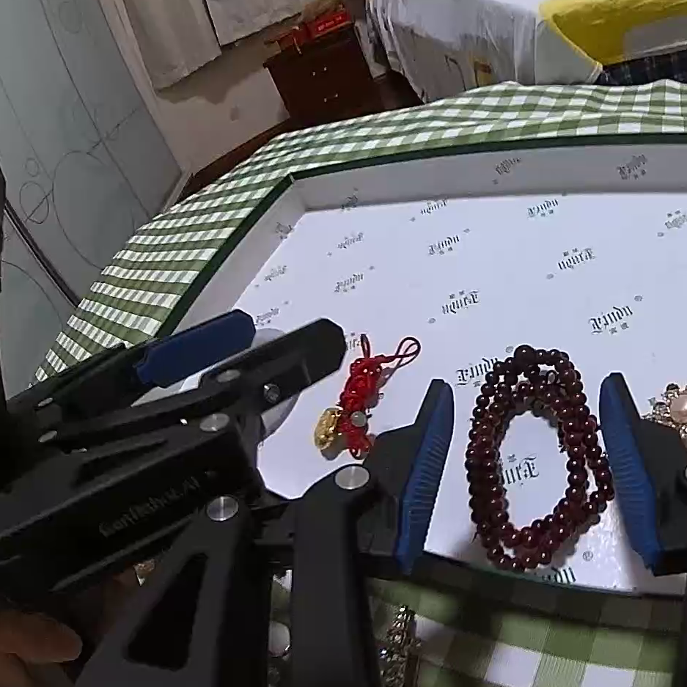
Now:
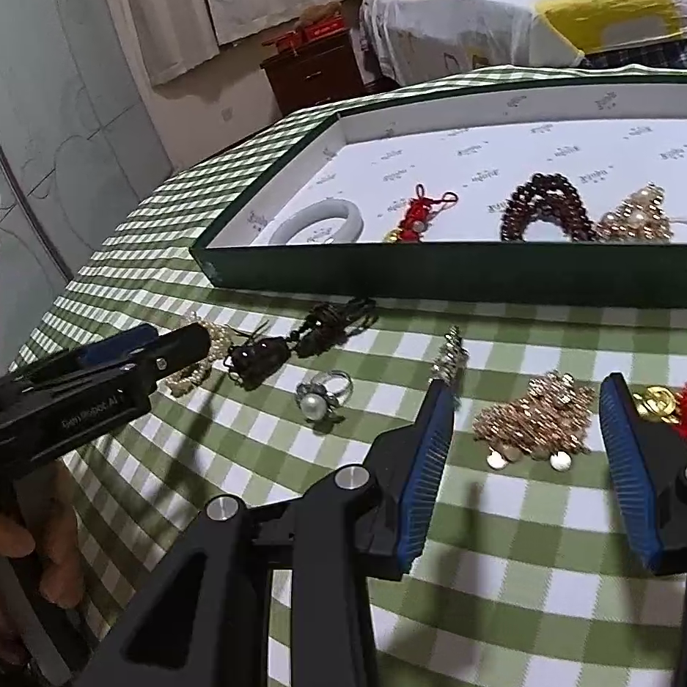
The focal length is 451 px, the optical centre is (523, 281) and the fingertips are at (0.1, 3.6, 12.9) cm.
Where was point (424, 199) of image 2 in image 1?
[370, 358]
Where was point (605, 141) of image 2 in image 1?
[632, 241]
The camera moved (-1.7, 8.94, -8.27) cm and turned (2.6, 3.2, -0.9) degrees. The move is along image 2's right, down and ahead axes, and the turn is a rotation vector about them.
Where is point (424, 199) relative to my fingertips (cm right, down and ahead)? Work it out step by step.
Same point in image 1: (370, 358)
Lens distortion: small
With the camera's turn undone = (370, 358) rotated by (-2.6, -3.2, 0.9) degrees = (338, 378)
Parallax in y = 378 − 199 = 179 px
Pixels from centre = 378 − 281 = 97 px
Depth = (focal length × move down − pixels from centre × move ahead) / parallax = (451 × 8.94 − 97 × (-8.27)) / 179 = (4031.94 − (-802.19)) / 179 = 4834.13 / 179 = 27.0 cm
Right of the camera ≈ -6.1 cm
Down from the camera ≈ -5.0 cm
Offset = (right, down, depth) − fingertips = (-6.1, -5.0, 27.0) − (0.1, 3.6, 12.9) = (-6.2, -8.6, 14.1) cm
Between the fingers? no
